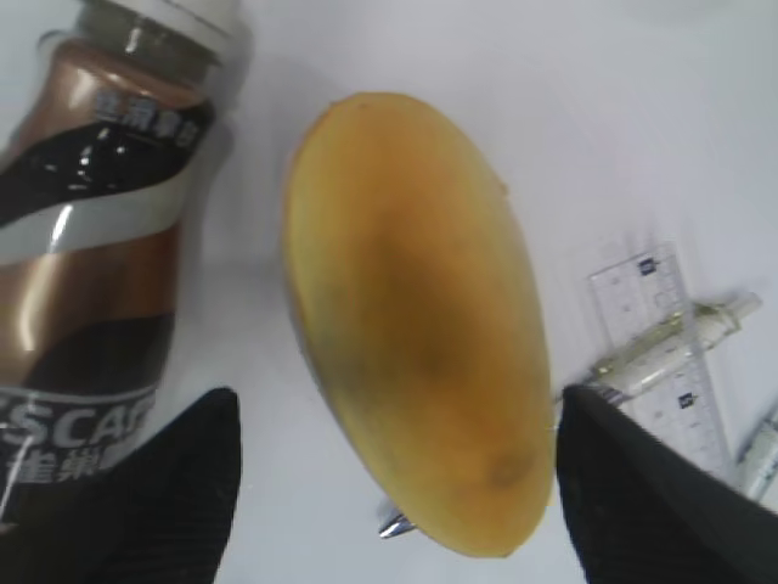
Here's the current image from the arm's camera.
<question>wrist camera: gripper needs up or down to point at the coffee bottle?</question>
<answer>Up.</answer>
<question>If we only count the gripper's forward direction, how far is the coffee bottle from the fingertips? Give it in millimetres.</question>
<answer>Approx. 18 mm.</answer>
<question>Determine whether the gripper is lined up with the bread to a tolerance of 39 mm. Reply YES or NO.</question>
<answer>YES.</answer>
<question>The coffee bottle, relative to the gripper: left side or right side?</question>
<answer>Left.</answer>
<question>Along the approach axis only, how far from the fingertips to the ruler? Give it in millimetres.</question>
<answer>Approx. 71 mm.</answer>
<question>How much left-right adjustment before the fingers are lined up with the ruler? Give it in millimetres.</question>
<answer>Right by 83 mm.</answer>
